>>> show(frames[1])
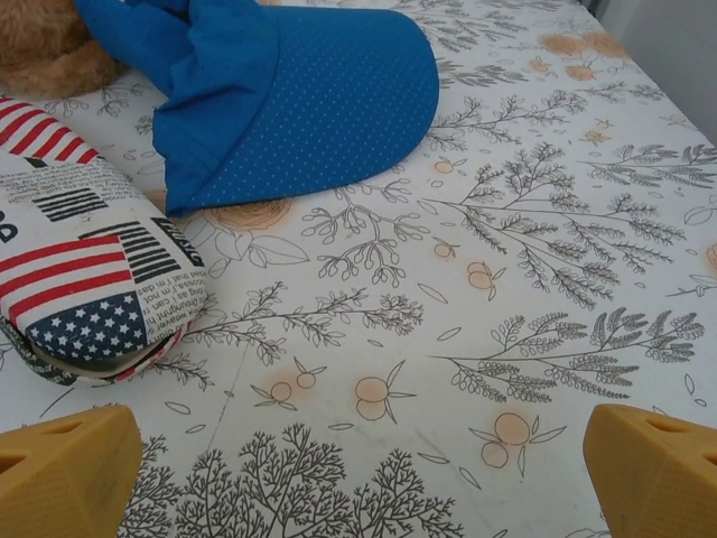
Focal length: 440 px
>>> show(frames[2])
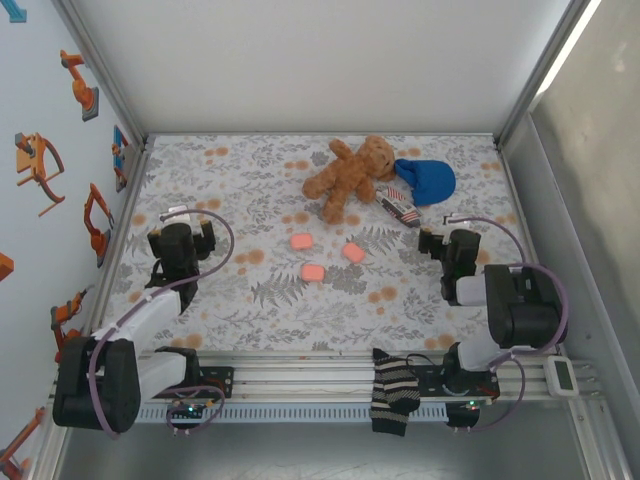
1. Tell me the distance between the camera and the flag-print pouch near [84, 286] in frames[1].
13.2 cm
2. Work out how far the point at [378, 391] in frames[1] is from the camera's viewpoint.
15.0 cm
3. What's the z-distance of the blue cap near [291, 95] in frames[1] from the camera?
19.8 cm
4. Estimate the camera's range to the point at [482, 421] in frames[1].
14.5 cm
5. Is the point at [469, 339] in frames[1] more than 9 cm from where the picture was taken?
yes
